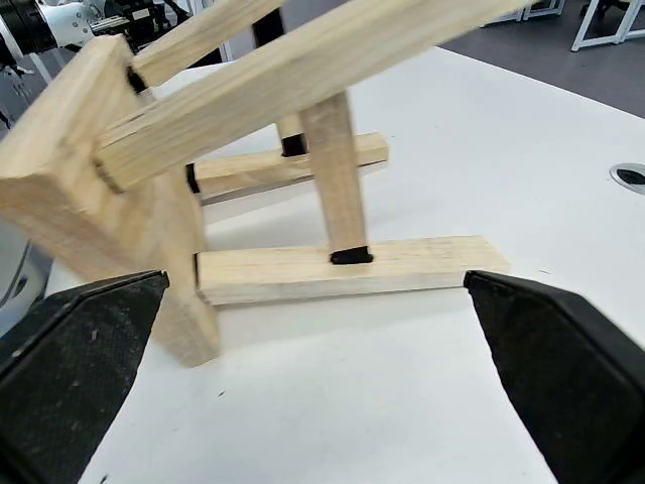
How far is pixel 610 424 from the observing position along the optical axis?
63 mm

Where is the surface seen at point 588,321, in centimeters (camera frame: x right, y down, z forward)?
(5.3, 1.2, 6.1)

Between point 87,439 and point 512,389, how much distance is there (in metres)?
0.102

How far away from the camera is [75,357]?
68 millimetres

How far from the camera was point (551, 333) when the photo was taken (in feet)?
0.220

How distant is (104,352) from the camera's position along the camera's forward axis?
73 millimetres

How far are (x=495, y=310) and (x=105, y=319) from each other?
9.9 cm

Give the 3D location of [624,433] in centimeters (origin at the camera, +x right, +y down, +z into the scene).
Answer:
(6.3, 3.5, 6.1)

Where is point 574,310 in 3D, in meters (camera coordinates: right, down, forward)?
(0.052, 0.010, 0.063)

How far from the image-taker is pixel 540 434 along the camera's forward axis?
0.072 metres

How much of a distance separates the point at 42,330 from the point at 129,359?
0.084 feet

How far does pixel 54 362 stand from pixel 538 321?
0.342 ft

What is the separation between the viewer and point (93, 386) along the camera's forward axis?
2.89 inches

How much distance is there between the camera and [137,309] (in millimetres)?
87

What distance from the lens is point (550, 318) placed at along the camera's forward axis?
0.066 meters

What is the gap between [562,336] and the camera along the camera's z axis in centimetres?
6.5
